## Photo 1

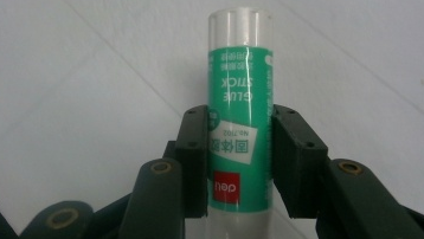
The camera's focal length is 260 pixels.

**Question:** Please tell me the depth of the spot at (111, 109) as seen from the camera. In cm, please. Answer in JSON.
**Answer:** {"value_cm": 15.4}

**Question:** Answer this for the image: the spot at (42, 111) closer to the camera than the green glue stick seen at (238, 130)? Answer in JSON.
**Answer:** {"value": false}

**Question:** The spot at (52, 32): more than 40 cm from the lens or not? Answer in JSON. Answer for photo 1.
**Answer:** {"value": false}

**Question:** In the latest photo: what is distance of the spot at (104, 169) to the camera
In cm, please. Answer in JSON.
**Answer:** {"value_cm": 14.8}

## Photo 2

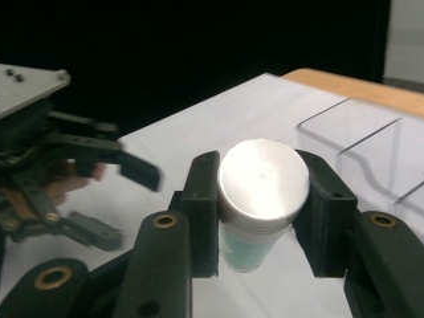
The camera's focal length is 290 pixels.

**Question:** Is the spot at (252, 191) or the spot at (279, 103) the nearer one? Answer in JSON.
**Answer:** {"value": "spot at (252, 191)"}

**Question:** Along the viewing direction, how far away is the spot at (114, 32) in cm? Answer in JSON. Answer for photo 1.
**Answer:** {"value_cm": 16.2}

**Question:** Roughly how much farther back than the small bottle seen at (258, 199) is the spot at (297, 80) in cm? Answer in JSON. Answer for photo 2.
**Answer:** {"value_cm": 47.9}

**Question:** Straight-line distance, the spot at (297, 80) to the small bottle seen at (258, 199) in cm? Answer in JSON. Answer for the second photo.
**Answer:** {"value_cm": 53.1}

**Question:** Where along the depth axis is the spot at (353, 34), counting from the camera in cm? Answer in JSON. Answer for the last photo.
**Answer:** {"value_cm": 110.9}

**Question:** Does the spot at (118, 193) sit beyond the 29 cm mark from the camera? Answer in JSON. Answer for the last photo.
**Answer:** {"value": true}

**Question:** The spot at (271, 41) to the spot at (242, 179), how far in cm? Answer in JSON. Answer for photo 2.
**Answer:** {"value_cm": 100.1}

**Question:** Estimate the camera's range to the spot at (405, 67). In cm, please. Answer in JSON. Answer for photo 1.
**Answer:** {"value_cm": 14.5}

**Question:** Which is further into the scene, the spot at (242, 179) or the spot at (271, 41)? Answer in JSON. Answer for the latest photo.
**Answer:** {"value": "spot at (271, 41)"}

